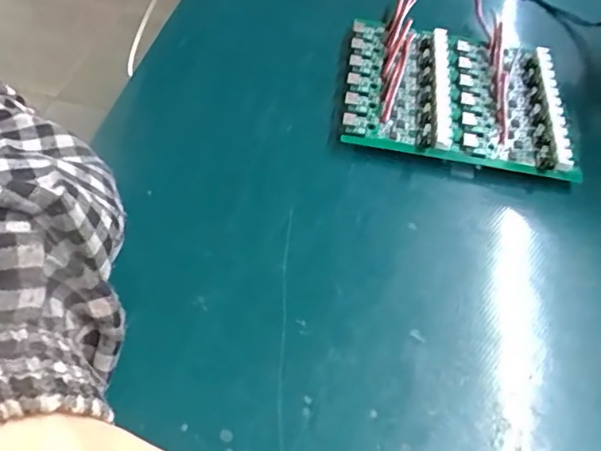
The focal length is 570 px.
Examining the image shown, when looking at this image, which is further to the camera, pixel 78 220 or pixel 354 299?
pixel 354 299

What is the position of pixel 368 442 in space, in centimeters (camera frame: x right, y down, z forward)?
(2.5, 8.1, 21.2)

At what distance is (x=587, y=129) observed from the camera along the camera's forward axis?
0.35m

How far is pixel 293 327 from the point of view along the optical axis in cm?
23.5

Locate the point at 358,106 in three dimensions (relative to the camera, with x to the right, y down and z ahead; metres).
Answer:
(0.031, -0.063, 0.300)

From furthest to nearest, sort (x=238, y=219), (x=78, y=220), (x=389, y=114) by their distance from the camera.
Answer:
(x=389, y=114)
(x=238, y=219)
(x=78, y=220)

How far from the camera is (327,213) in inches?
10.65

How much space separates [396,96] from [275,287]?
0.13 metres

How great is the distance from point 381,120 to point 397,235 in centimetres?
6.7

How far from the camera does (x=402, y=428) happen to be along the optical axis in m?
0.22

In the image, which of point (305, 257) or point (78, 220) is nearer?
point (78, 220)

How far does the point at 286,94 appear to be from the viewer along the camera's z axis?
316 mm

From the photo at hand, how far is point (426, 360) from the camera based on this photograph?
235mm

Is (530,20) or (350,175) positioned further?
(530,20)

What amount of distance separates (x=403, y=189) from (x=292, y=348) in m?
0.10

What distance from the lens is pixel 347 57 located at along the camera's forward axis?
0.32 metres

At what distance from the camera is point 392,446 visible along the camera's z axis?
212 millimetres

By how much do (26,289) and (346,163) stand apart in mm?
178

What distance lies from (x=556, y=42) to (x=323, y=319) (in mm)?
258

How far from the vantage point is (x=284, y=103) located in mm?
312

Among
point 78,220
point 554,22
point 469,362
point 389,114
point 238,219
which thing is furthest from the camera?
point 554,22

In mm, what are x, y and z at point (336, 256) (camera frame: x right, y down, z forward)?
(16, 14, 257)

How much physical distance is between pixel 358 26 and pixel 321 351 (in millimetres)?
200
